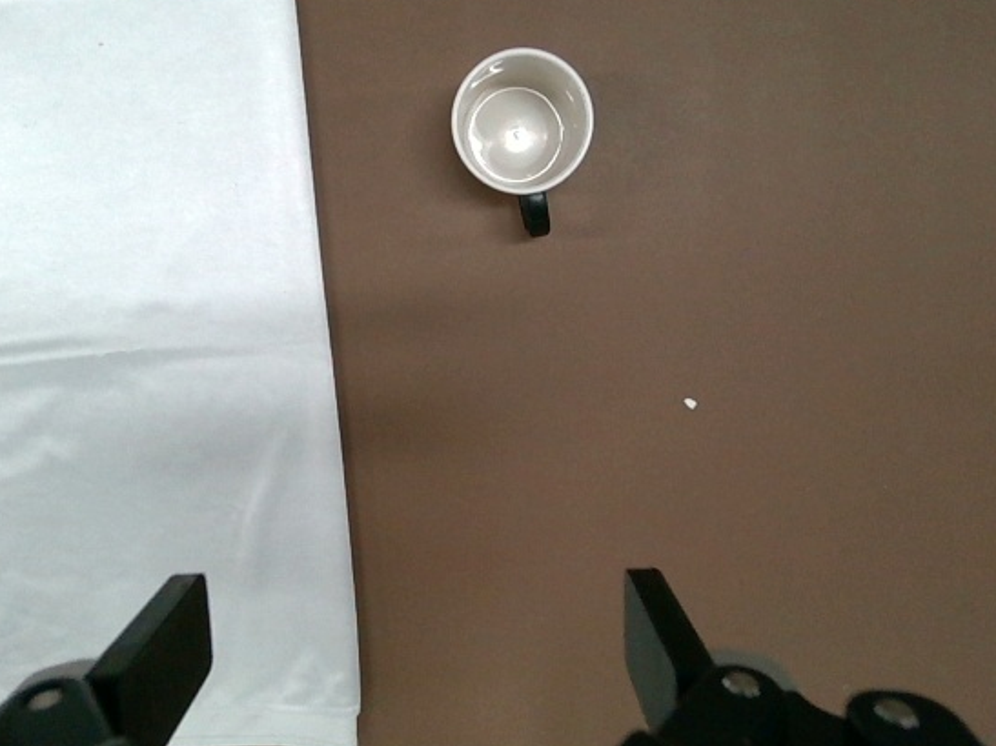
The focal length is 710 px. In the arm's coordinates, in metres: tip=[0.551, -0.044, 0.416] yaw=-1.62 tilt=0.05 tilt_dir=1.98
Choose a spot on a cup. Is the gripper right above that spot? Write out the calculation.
Cup: pixel (523, 111)
Going straight down, the gripper lands at: (471, 326)
Error right in the picture ~ 0.043 m
Error up in the picture ~ 0.169 m
Picture right, in the arm's axes = (cos(yaw), sin(yaw)) = (cos(-1.62), sin(-1.62)) = (-0.049, -0.999)
Picture up, in the arm's axes = (-sin(yaw), cos(yaw)) = (0.999, -0.049)
Move = error right * picture right + error up * picture up = 0.043 * (-0.049, -0.999) + 0.169 * (0.999, -0.049) = (0.167, -0.051) m
New position = tip + move = (0.551, -0.044) + (0.167, -0.051) = (0.718, -0.095) m
Length of the move = sqrt(0.167**2 + (-0.051)**2) = 0.175 m
Lined up (within 0.02 m)? 0.175 >= 0.02, so no
